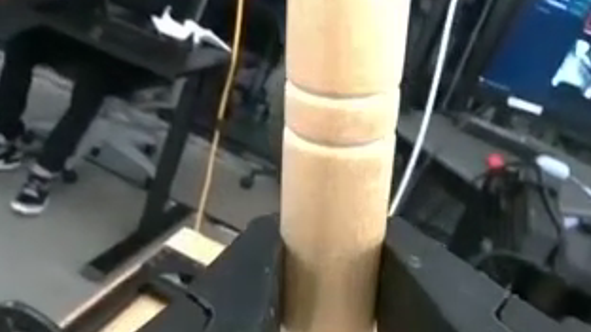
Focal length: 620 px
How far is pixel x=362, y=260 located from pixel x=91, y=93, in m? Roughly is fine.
2.5 m.

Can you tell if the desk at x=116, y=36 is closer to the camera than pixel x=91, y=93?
Yes.

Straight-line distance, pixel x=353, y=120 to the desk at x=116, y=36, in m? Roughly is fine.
2.1 m.

